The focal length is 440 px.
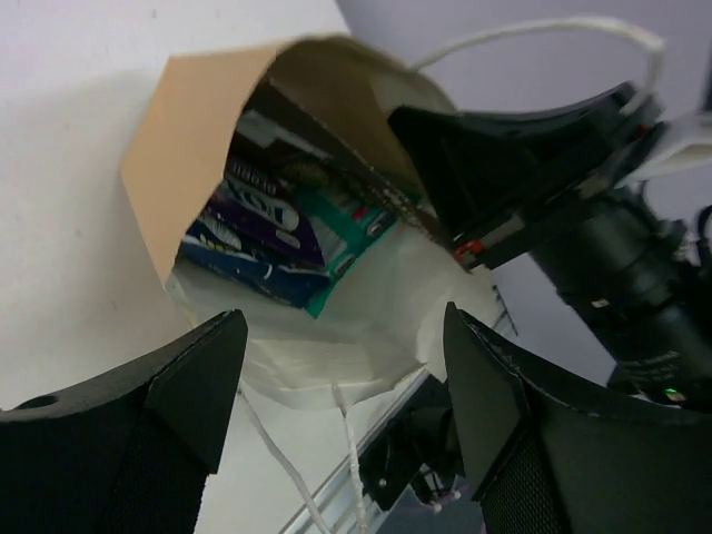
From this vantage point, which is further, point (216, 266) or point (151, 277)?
point (151, 277)

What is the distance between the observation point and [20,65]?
1.170ft

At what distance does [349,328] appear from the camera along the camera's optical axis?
1.133 feet

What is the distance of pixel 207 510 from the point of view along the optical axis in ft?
1.258

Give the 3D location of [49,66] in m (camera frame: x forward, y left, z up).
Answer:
(0.370, 0.271, 0.176)

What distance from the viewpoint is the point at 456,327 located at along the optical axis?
0.451 ft

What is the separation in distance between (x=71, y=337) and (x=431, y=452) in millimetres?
383

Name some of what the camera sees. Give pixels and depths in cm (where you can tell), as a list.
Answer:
- dark brown chip bag (324,150)
- purple packet (261,216): 34.3 cm

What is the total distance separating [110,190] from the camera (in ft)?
1.254

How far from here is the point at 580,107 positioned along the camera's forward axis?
0.634ft

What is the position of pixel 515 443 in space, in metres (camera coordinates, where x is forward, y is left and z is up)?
(0.091, -0.032, -0.037)

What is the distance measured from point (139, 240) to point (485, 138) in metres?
0.318

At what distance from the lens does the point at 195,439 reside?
109 mm

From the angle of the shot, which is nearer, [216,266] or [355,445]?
[216,266]

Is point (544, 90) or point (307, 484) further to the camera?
point (544, 90)

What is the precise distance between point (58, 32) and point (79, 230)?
0.181 metres

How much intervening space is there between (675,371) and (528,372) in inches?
6.20

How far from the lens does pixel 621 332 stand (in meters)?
0.210
